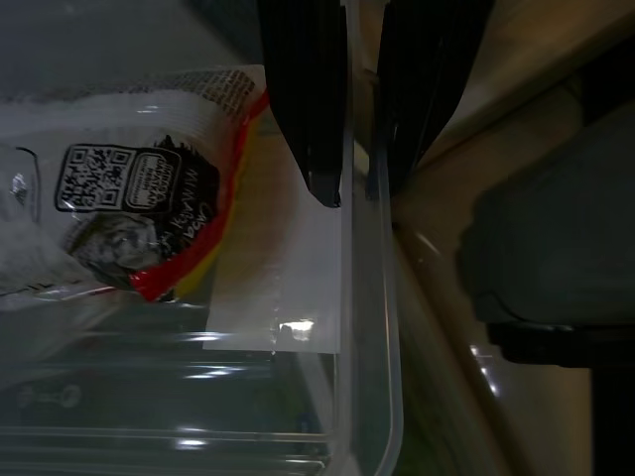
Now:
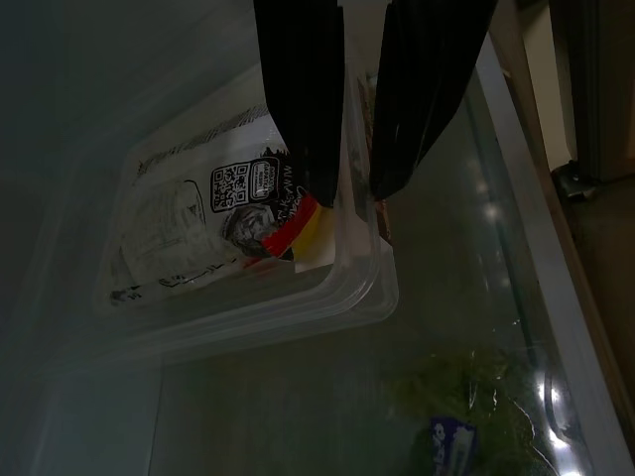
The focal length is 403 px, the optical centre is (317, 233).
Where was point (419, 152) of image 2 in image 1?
on the gripper
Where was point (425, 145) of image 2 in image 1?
on the gripper
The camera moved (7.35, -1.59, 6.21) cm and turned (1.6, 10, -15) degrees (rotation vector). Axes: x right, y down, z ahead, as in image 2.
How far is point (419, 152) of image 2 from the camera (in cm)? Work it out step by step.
Match in image 1: it moves with the camera, so can't triangulate
Depth ≈ 8.3 cm
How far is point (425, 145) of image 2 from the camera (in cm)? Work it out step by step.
Match in image 1: it moves with the camera, so can't triangulate
Depth ≈ 8.2 cm
